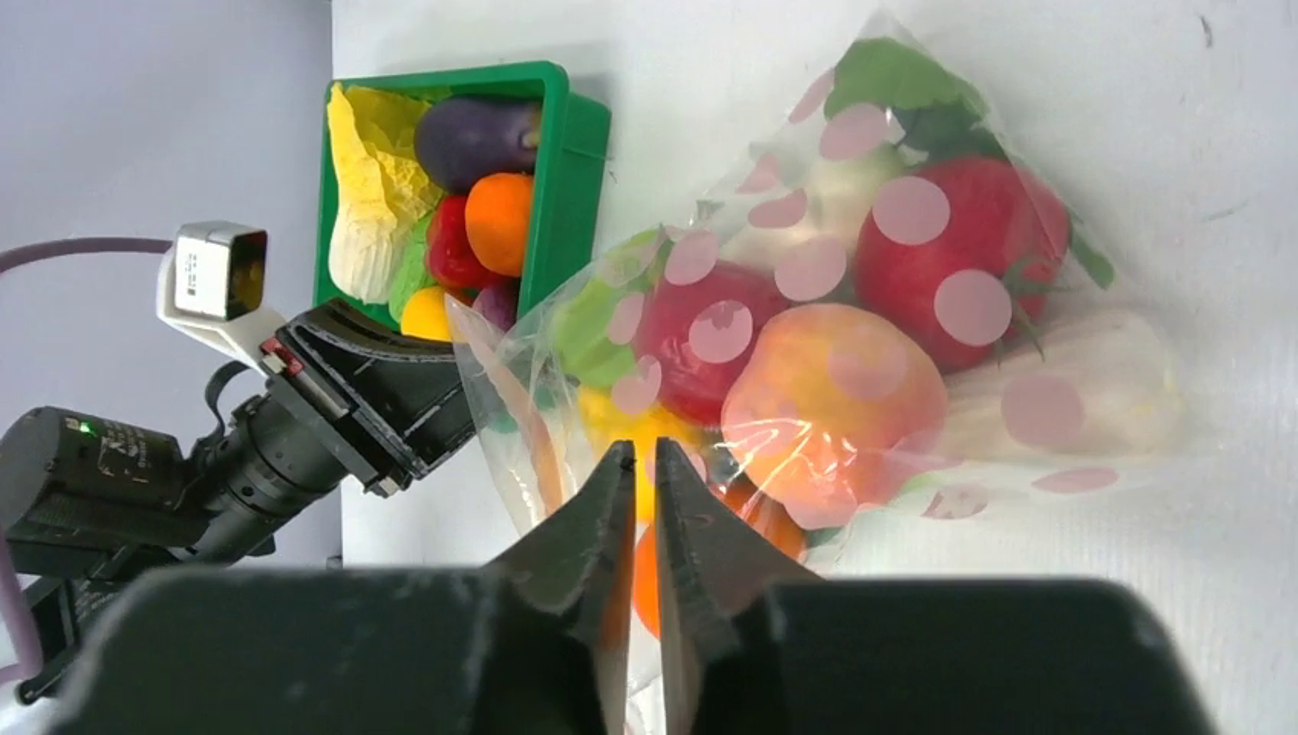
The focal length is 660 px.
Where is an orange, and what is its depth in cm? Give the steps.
Position in the image: (498, 207)
Edges: (491, 269), (502, 174)
Apparent span = sqrt((502 - 491)^2 + (269 - 174)^2) = 96 px
Real span ≈ 6.4 cm
Distance = focal length * real span / apparent span = 660 * 6.4 / 96 = 44.0 cm
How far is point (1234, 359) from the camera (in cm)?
24.3
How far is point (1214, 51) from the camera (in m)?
0.24
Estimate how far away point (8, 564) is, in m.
0.28
